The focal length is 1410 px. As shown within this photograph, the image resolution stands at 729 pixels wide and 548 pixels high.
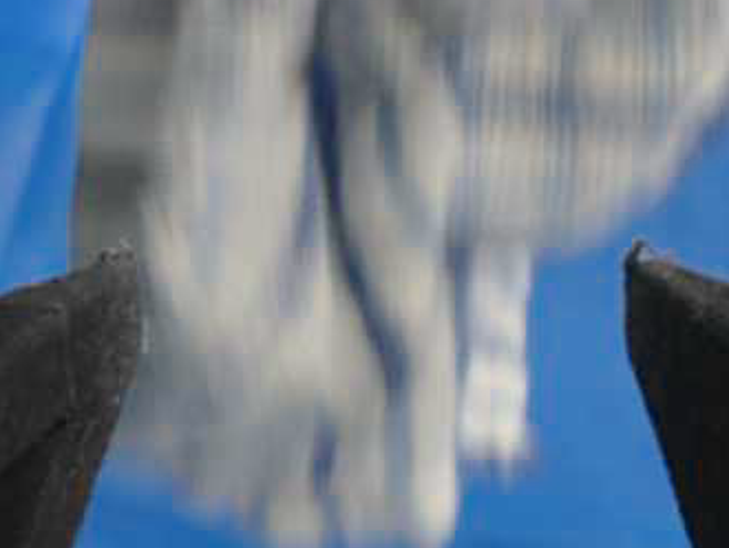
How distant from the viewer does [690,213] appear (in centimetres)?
50.2

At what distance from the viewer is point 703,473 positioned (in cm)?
14.1

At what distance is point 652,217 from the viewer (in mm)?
500

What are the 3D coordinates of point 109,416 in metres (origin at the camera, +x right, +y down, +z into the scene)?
(-0.028, 0.016, 0.155)

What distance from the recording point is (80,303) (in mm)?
142

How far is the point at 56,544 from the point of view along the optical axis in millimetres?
140

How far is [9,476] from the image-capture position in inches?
5.50

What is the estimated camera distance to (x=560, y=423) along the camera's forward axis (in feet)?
1.46

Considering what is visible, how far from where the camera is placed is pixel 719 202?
0.51 m

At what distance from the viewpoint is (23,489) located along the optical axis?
0.14 metres

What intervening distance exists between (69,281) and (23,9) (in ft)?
1.46

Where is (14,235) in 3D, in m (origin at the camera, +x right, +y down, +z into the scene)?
(-0.122, -0.014, 0.491)

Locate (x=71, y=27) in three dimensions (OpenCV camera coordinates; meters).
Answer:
(-0.117, -0.098, 0.559)
